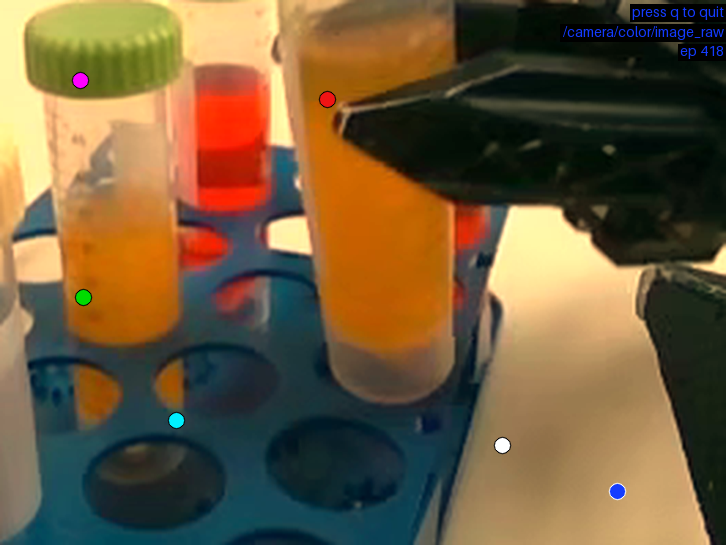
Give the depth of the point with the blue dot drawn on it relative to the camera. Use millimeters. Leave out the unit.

278

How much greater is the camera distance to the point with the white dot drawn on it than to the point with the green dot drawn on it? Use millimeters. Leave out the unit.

55

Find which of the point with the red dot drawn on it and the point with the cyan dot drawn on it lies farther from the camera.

point with the cyan dot drawn on it

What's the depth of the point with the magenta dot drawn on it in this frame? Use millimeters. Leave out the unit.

205

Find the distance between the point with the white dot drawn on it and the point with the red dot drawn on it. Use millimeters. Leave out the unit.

131

